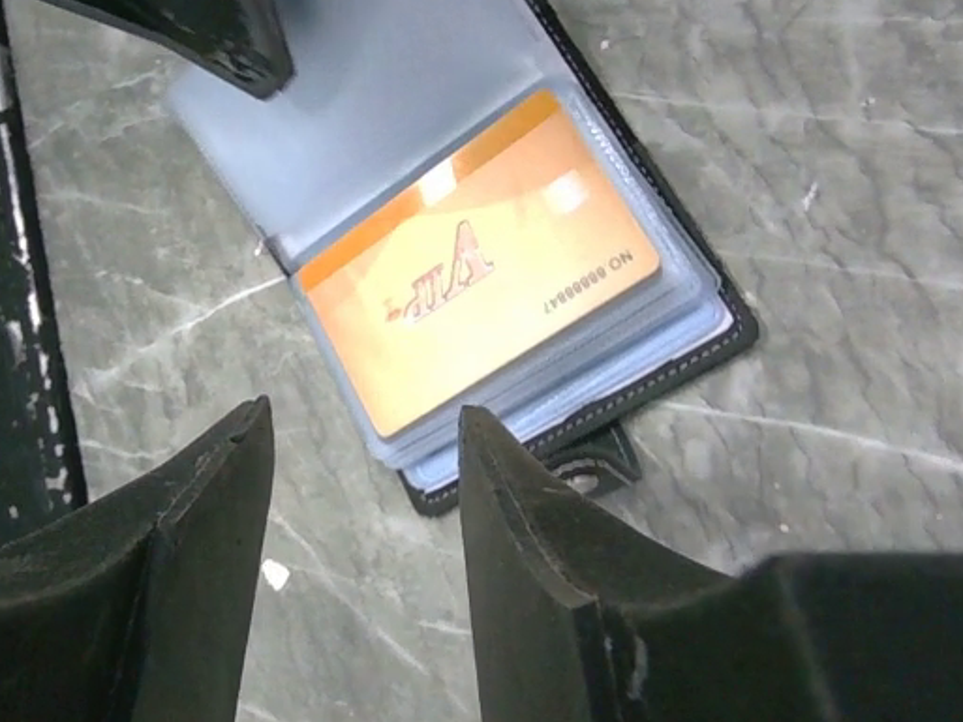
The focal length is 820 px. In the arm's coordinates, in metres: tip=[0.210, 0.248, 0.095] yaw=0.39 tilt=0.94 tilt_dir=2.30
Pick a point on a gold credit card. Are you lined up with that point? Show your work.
Gold credit card: at (507, 244)
Spot straight below the gripper: (476, 393)
Gap right in the image ≈ 0.009 m
Gap up in the image ≈ 0.037 m
Image right, in the arm's axes = (cos(yaw), sin(yaw)) = (cos(0.39), sin(0.39)) = (0.925, 0.380)
Image up, in the arm's axes = (-sin(yaw), cos(yaw)) = (-0.380, 0.925)
Move = gap right × image right + gap up × image up = 0.009 × (0.925, 0.380) + 0.037 × (-0.380, 0.925) = (-0.006, 0.038) m
New position = tip + move = (0.210, 0.248) + (-0.006, 0.038) = (0.204, 0.286) m
Length of the move = √((-0.006)² + 0.038²) = 0.038 m
Lined up (within 0.02 m)? 0.038 ≥ 0.02, so no
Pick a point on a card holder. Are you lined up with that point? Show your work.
Card holder: at (440, 147)
Spot straight below the gripper: (476, 393)
Gap right in the image ≈ -0.012 m
Gap up in the image ≈ 0.065 m
Image right, in the arm's axes = (cos(yaw), sin(yaw)) = (cos(0.39), sin(0.39)) = (0.925, 0.380)
Image up, in the arm's axes = (-sin(yaw), cos(yaw)) = (-0.380, 0.925)
Move = gap right × image right + gap up × image up = -0.012 × (0.925, 0.380) + 0.065 × (-0.380, 0.925) = (-0.036, 0.056) m
New position = tip + move = (0.210, 0.248) + (-0.036, 0.056) = (0.174, 0.304) m
Length of the move = √((-0.036)² + 0.056²) = 0.067 m
Lined up (within 0.02 m)? 0.067 ≥ 0.02, so no
